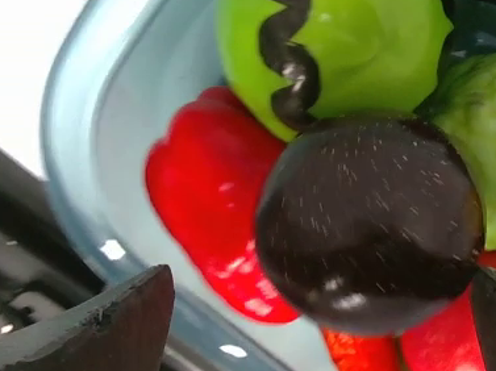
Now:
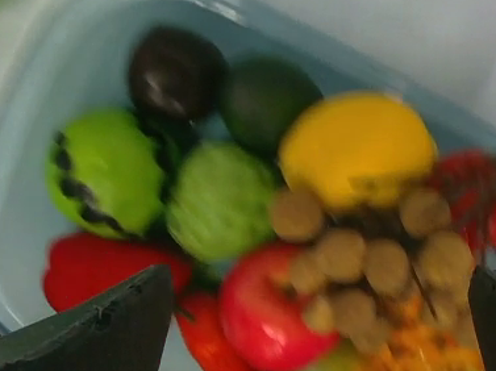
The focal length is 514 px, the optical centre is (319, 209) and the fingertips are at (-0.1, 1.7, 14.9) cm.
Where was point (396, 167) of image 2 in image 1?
out of view
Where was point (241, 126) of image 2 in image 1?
out of view
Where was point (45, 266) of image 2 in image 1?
[160, 138]
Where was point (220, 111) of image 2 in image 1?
out of view
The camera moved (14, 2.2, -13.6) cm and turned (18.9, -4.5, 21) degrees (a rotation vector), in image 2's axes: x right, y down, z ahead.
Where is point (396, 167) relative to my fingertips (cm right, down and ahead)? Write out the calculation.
Same point in image 1: out of view, so can't triangulate
Estimated depth: about 28.0 cm
Right of the camera = (x - centre x) * depth / focal length = (396 - 319) * 28.0 / 514 = 4.2 cm
Down from the camera = (y - centre y) * depth / focal length = (167 - 209) * 28.0 / 514 = -2.3 cm
From the fingertips = (right, down, depth) - fingertips = (4.2, -2.3, 28.0) - (-0.1, 1.7, 14.9) = (4.3, -4.0, 13.1) cm
Between the fingers? no
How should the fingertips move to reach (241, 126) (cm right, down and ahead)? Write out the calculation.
Same point in image 1: out of view, so can't triangulate
Estimated depth: about 30.5 cm
Right of the camera = (x - centre x) * depth / focal length = (241 - 319) * 30.5 / 514 = -4.6 cm
Down from the camera = (y - centre y) * depth / focal length = (126 - 209) * 30.5 / 514 = -4.9 cm
From the fingertips = (right, down, depth) - fingertips = (-4.6, -4.9, 30.5) - (-0.1, 1.7, 14.9) = (-4.5, -6.6, 15.6) cm
Between the fingers? no
